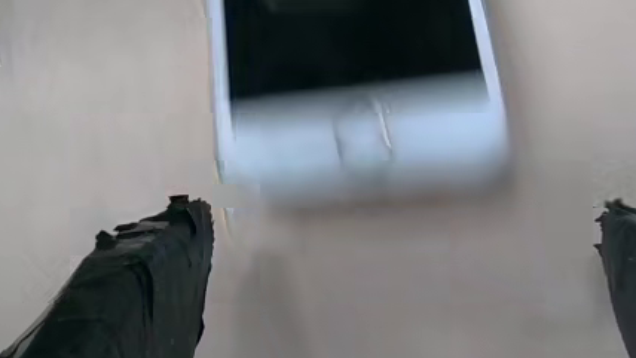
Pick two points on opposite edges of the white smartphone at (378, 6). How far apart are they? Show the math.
Real span: about 5.9 cm
Edges: (209, 18), (482, 0)
Span in pixels = sqrt((482 - 209)^2 + (18 - 0)^2) = 274 px
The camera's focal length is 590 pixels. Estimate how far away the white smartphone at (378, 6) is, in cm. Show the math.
Depth = focal length * real span / span in pixels = 590 * 5.9 / 274 = 12.7 cm
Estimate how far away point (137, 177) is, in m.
0.13
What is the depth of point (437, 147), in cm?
12.1
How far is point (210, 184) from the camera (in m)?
0.13
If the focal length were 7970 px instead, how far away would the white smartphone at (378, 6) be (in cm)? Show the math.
Depth = focal length * real span / span in pixels = 7970 * 5.9 / 274 = 171.6 cm
